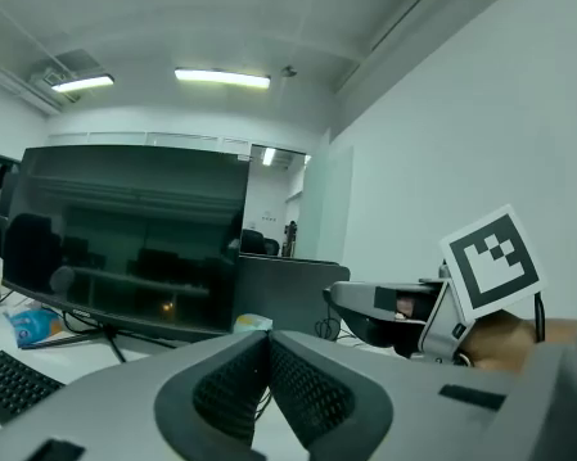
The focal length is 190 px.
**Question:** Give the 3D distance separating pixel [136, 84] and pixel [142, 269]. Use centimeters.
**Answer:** Roughly 463.0 centimeters in a straight line.

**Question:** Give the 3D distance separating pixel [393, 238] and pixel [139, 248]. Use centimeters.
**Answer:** Roughly 192.2 centimeters in a straight line.

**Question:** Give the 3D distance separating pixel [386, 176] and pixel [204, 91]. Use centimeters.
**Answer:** Roughly 348.8 centimeters in a straight line.

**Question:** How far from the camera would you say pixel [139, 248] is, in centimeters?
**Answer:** About 34.4 centimeters from the camera.

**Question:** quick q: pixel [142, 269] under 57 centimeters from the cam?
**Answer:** Yep

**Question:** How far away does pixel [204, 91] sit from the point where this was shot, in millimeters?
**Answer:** Roughly 3047 millimeters from the viewpoint.

